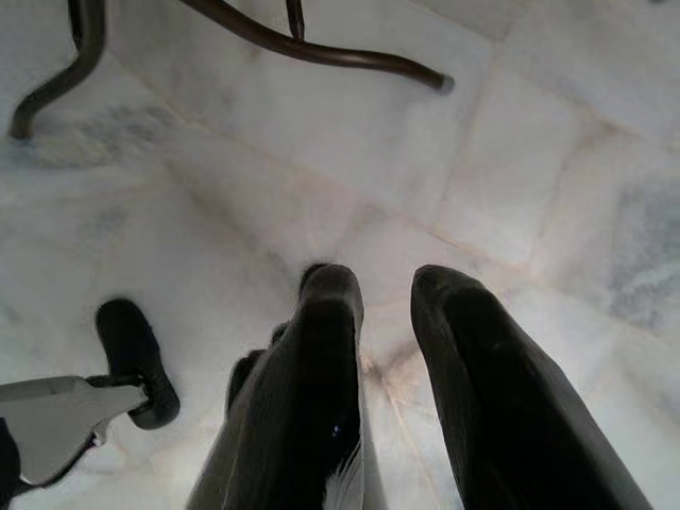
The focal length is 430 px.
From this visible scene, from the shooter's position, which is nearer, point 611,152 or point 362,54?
point 362,54

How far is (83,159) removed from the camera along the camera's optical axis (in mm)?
648

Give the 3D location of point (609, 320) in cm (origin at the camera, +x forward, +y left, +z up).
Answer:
(63.7, -40.1, -10.5)

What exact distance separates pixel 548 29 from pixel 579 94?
4.29 inches

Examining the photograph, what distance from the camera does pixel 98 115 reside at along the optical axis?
64.9 centimetres

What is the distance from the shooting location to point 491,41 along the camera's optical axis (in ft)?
2.115

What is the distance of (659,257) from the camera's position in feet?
2.088

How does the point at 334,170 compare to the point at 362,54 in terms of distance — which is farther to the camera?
the point at 334,170

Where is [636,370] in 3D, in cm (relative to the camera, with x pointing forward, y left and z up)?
(63.6, -44.1, -17.9)

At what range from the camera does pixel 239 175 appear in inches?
25.33

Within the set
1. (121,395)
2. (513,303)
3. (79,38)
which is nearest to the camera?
(79,38)

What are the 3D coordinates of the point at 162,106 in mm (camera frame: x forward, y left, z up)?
(647, 271, 217)

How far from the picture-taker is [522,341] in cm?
6.7

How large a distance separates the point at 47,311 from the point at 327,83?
546 millimetres

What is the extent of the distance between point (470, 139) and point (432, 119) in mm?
63

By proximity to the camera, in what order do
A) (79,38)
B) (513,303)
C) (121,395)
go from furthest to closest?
(513,303) → (121,395) → (79,38)

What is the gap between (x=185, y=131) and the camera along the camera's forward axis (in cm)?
64.6

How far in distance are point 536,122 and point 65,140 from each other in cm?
71.3

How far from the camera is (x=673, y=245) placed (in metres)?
0.636

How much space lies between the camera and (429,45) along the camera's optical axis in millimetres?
645

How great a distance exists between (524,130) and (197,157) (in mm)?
493

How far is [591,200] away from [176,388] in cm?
68.1

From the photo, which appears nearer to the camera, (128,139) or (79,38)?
(79,38)
